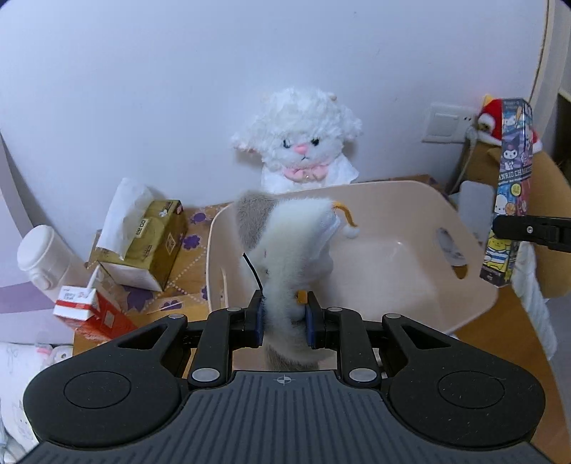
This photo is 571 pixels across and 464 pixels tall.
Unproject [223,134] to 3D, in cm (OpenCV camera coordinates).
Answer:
(-9.4, -15.5, 38.8)

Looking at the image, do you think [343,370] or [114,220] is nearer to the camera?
[343,370]

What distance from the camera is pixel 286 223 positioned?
13.6 cm

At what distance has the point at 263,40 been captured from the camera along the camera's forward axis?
0.961 feet

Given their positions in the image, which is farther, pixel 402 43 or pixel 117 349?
pixel 402 43

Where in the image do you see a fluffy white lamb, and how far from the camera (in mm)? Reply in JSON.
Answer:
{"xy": [303, 143], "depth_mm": 305}

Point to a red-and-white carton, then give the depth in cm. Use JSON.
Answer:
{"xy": [84, 309], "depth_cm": 19.9}

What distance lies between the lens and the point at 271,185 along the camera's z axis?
350mm

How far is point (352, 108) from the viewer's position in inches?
15.78

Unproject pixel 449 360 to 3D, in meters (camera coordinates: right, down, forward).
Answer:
(0.047, 0.036, 0.059)

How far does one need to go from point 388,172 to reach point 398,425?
1.803 ft

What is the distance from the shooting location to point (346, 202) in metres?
0.34

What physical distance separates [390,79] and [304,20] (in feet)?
0.58

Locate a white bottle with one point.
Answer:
(39,257)

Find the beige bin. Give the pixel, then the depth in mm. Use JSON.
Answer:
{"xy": [475, 300], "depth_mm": 247}

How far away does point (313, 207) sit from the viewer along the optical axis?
13.9 cm

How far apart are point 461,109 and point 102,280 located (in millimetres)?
762

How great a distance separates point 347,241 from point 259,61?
0.962ft

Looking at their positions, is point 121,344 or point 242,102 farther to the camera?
point 242,102

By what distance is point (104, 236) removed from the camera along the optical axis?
0.925ft

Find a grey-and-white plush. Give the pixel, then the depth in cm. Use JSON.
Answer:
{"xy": [286, 243], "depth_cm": 13.3}

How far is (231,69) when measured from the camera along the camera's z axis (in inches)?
12.42

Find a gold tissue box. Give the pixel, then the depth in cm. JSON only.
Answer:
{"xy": [153, 243], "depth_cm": 34.0}
